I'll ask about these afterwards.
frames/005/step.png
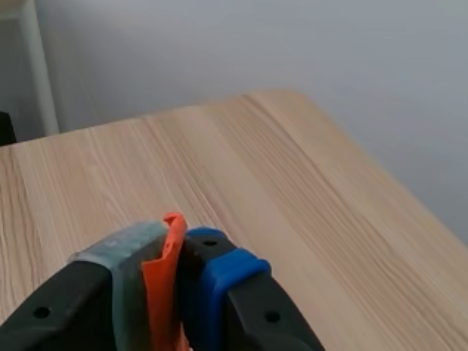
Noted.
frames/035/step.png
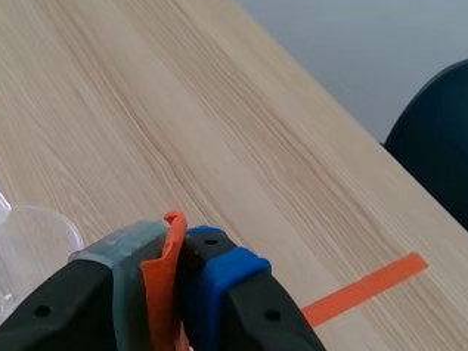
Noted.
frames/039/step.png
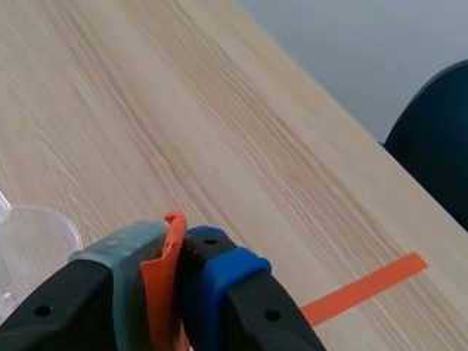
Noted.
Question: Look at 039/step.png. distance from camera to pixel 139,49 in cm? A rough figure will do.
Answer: 70

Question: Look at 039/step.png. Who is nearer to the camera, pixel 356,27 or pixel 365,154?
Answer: pixel 365,154

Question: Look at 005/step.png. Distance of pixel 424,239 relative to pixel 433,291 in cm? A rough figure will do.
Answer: 7

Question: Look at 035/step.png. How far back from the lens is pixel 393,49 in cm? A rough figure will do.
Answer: 111

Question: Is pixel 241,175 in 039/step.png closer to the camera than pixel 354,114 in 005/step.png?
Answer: Yes.

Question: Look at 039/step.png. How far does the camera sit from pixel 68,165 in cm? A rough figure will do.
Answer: 57

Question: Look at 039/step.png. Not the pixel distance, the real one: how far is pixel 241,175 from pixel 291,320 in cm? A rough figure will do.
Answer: 49

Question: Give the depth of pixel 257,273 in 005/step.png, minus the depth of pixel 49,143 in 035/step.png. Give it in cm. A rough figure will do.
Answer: -48

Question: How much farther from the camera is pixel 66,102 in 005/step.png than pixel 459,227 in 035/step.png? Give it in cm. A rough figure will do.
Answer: 91

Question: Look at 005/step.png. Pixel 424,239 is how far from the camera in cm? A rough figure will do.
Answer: 59

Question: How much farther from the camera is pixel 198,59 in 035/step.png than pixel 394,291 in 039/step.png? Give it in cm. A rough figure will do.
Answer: 19

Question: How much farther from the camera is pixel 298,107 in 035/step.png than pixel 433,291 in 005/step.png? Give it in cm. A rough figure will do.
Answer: 12

